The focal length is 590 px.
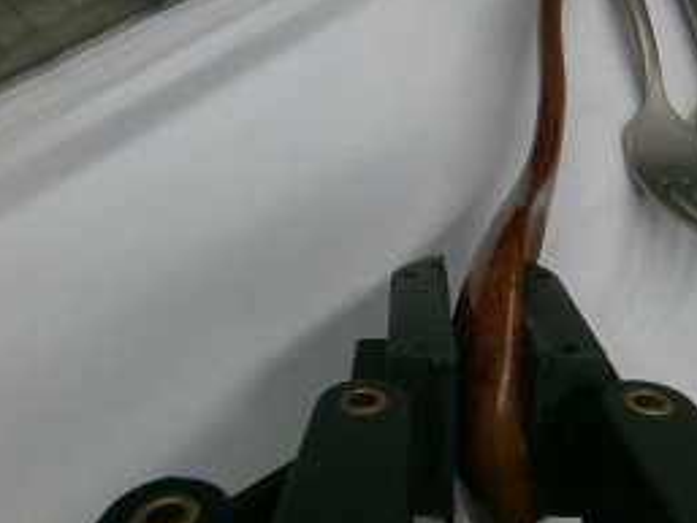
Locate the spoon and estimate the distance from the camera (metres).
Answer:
(522,218), 0.096 metres

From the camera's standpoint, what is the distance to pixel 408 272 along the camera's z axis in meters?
0.104

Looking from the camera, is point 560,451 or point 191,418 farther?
point 191,418

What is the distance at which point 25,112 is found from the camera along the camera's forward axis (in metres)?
0.150

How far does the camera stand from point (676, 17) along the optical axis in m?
0.169

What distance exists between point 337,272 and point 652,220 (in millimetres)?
78

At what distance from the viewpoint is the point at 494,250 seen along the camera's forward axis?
94 millimetres

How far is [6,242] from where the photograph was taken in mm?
134

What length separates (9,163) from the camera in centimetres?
14.4

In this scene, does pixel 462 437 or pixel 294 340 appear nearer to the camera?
pixel 462 437

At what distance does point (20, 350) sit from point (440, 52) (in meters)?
0.123

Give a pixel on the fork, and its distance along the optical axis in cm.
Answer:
[671, 150], 14.3 cm

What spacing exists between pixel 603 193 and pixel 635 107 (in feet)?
0.106

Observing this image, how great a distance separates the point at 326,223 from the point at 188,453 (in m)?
0.056

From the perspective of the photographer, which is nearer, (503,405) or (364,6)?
(503,405)

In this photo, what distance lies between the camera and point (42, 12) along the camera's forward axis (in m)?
0.144

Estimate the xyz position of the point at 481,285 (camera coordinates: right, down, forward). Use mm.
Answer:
(21, 4, 91)

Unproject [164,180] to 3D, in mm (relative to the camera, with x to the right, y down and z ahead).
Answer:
(-42, -19, 142)

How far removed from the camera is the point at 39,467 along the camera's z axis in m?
0.113
